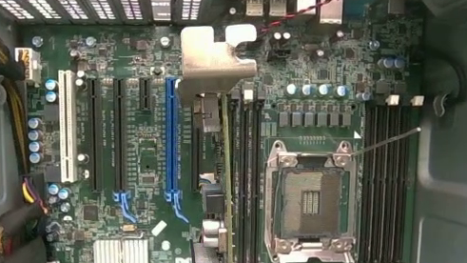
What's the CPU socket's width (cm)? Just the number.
7.7
